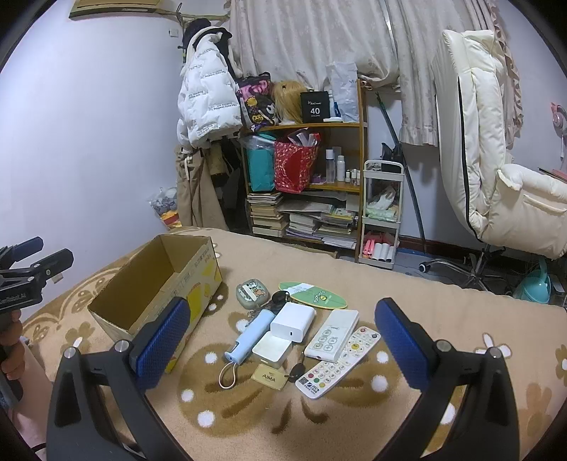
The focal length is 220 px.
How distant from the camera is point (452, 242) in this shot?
1061 mm

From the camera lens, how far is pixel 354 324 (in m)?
0.312

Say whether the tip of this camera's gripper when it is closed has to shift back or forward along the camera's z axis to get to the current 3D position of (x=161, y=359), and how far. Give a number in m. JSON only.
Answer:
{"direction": "back", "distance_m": 0.060}

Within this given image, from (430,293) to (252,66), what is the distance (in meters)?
1.457

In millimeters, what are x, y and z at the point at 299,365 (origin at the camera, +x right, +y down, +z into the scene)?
(25, 184, 273)

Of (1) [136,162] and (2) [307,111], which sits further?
(1) [136,162]

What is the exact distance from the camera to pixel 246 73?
110.8cm

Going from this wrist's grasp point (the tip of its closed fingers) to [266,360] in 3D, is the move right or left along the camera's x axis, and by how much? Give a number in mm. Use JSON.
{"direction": "left", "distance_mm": 24}

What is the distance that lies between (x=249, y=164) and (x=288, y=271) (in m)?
0.859

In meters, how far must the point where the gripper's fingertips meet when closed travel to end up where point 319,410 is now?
0.207

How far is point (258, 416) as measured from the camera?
0.208 metres

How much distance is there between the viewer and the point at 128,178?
3.669 feet

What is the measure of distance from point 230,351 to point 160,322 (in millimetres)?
245

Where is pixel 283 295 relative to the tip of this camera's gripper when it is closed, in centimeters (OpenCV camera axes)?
(0.0, 7.2, 25.7)

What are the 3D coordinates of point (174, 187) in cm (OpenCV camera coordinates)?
(-75.6, -33.9, 138.1)

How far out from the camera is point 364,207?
39.71 inches

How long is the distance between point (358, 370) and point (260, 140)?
3.628 ft

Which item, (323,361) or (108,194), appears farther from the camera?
(108,194)

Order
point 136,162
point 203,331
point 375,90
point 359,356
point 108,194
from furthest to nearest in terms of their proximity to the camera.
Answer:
point 136,162 → point 108,194 → point 375,90 → point 203,331 → point 359,356

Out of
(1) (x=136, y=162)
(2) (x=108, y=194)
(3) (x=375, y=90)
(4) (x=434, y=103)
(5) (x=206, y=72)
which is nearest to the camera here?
(4) (x=434, y=103)

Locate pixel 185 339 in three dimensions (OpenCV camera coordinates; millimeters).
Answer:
(-165, 175, 315)

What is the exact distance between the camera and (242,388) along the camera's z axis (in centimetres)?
24.9

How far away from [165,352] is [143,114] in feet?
5.237

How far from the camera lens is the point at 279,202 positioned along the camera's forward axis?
50.60 inches

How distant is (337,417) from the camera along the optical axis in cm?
19.6

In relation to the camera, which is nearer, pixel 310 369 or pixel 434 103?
pixel 310 369

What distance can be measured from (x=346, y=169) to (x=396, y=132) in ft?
1.223
